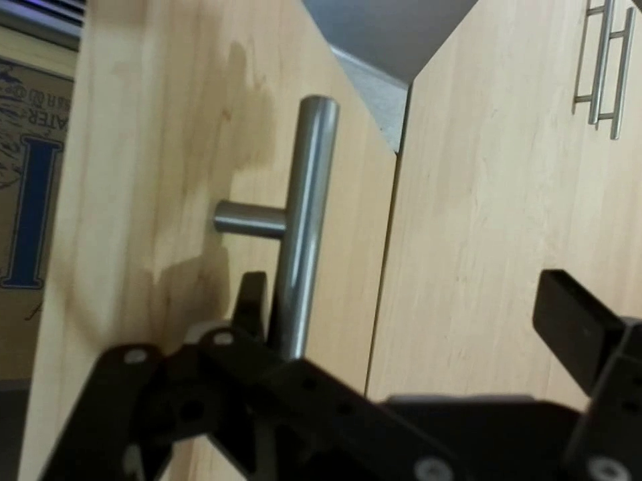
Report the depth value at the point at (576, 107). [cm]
Maybe 67.6 cm.
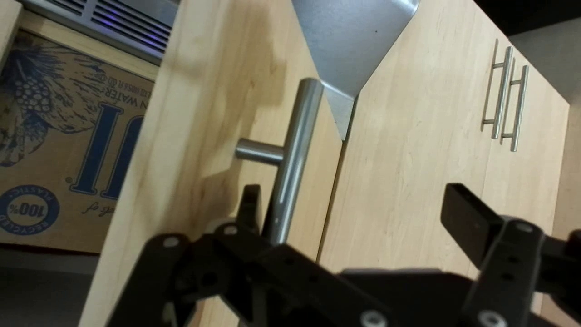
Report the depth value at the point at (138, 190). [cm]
Maybe 12.8 cm.
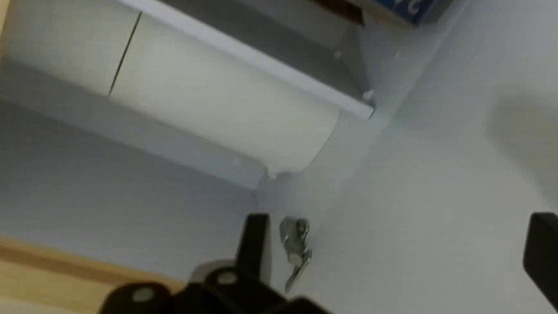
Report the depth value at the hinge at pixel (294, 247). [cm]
Maybe 58.6 cm.
